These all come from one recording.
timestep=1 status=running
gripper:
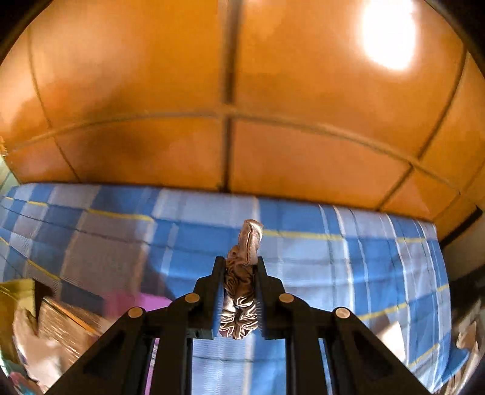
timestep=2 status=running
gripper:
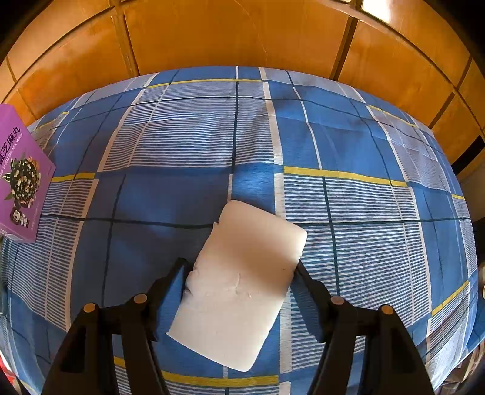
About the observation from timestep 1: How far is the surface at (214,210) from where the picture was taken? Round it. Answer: ~31 centimeters
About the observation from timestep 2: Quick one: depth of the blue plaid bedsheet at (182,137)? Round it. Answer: ~16 centimeters
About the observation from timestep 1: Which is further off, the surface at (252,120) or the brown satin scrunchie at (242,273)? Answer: the surface at (252,120)
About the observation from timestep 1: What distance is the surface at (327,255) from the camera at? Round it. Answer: ~28 centimeters
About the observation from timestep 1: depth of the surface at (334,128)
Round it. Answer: ~23 centimeters
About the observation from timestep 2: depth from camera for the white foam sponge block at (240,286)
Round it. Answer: ~10 centimeters
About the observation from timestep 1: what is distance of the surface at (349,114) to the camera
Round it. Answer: ~20 centimeters
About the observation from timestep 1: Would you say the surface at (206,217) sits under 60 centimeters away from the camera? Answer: yes
